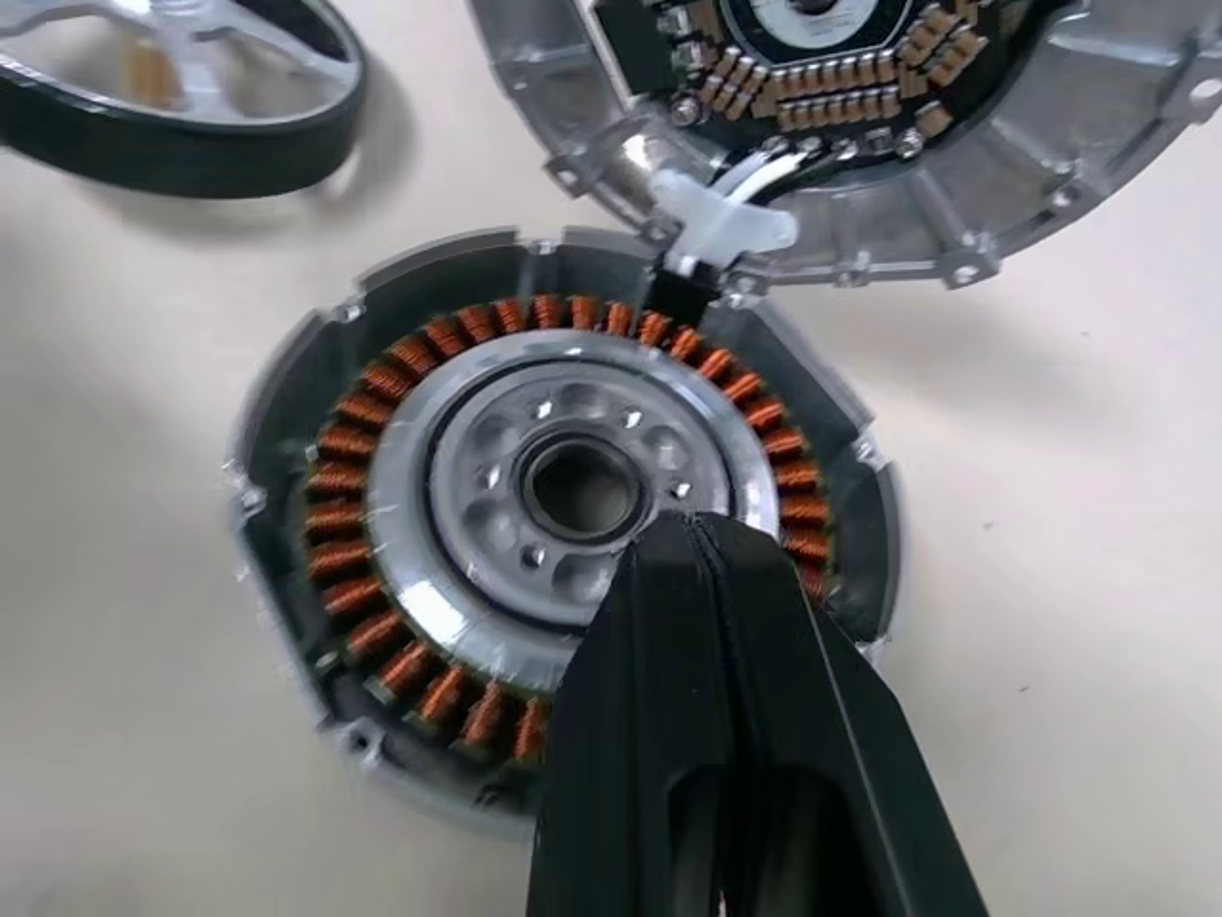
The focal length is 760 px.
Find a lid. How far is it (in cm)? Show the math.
Position in the image: (982, 123)
Edge pixels: (543, 143), (1169, 143)
Span in pixels = 1169 − 543 = 626 px
True span ≈ 8.5 cm
Depth = focal length × true span ÷ span in pixels = 760 × 8.5 ÷ 626 = 10.3 cm
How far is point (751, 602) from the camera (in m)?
0.071
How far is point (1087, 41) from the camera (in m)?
0.087
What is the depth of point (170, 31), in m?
0.143
